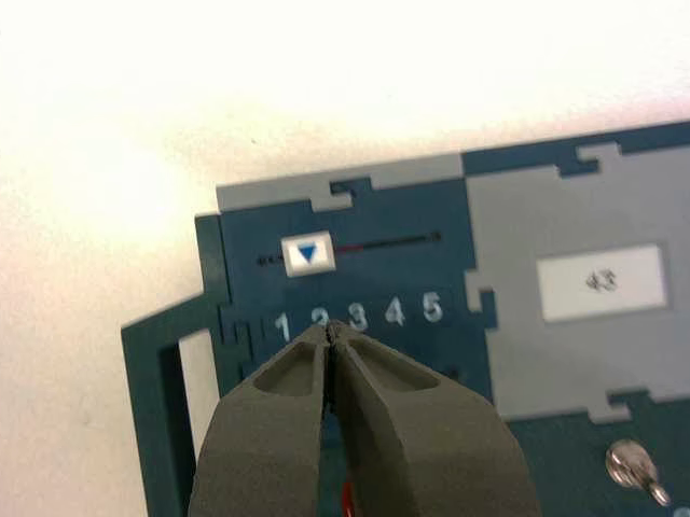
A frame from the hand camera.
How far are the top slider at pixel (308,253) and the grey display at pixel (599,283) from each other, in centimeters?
11.8 cm
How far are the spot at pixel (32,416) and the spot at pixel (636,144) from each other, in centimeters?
34.2 cm
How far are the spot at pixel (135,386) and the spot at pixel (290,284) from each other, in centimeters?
7.6 cm
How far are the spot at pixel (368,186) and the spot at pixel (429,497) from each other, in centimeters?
13.3 cm
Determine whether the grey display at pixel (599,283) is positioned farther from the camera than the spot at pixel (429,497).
yep
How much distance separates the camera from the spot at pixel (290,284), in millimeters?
186 mm
